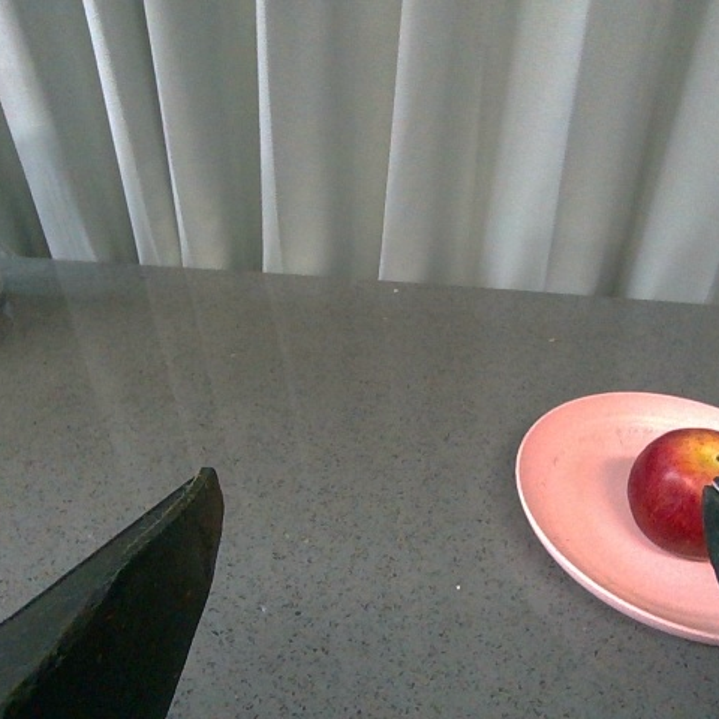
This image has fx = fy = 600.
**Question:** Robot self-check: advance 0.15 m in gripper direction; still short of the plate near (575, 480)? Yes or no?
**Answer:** yes

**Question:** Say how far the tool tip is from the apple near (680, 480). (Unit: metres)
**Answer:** The apple near (680, 480) is located 0.307 m from the end effector's fingertips.

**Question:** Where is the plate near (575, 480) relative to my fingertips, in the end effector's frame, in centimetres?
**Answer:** The fingertips will meet the plate near (575, 480) after a gripper-frame move of 12.1 cm to the right, 22.4 cm down and 26.5 cm forward.

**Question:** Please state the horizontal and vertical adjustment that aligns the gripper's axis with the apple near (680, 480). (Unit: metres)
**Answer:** In gripper coordinates, pointing the fingers straight at the apple near (680, 480) calls for a shift of 0.160 m to the right and 0.169 m down.

